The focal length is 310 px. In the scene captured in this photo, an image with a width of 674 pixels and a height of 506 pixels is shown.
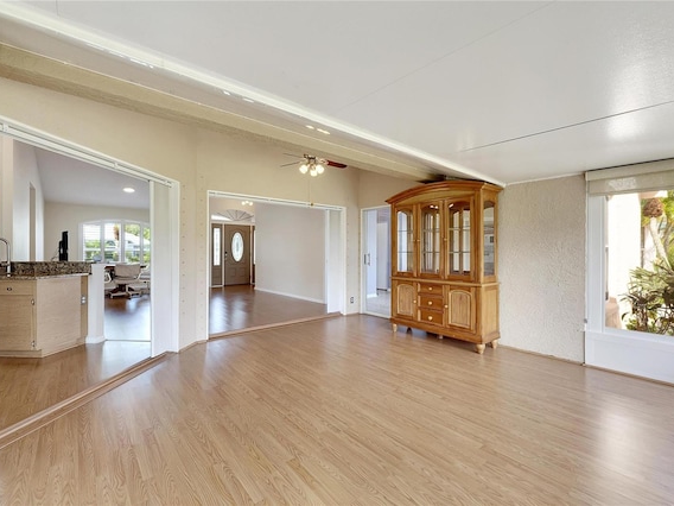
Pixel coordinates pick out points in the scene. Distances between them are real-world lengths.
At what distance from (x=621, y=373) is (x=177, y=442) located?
4.22 metres

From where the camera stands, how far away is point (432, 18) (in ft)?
3.98

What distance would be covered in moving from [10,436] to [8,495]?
2.24 ft

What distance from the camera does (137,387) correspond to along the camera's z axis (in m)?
2.96

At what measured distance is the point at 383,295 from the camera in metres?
8.69

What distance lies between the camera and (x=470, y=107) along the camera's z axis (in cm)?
199

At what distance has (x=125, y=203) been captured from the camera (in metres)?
9.32

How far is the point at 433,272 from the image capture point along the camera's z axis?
4.37 m

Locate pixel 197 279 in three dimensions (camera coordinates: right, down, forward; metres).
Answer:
(-1.88, 0.36, 4.26)

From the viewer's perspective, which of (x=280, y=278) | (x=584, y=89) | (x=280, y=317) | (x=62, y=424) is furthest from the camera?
(x=280, y=278)

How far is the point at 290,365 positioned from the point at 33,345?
116 inches

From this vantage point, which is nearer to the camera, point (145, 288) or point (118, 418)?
point (118, 418)

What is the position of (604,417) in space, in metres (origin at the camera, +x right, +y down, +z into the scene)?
(2.09, 1.28, 2.32)

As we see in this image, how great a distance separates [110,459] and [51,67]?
7.69 feet

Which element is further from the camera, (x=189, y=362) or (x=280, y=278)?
(x=280, y=278)

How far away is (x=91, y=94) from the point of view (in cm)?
203

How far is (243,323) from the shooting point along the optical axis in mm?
5355

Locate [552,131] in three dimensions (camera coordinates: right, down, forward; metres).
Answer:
(1.66, -0.94, 2.31)

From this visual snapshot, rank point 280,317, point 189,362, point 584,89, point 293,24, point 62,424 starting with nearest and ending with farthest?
point 293,24 < point 584,89 < point 62,424 < point 189,362 < point 280,317

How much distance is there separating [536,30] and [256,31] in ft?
3.89

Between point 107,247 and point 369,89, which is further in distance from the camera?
point 107,247

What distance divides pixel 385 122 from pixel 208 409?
266cm

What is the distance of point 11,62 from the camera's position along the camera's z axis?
69.3 inches
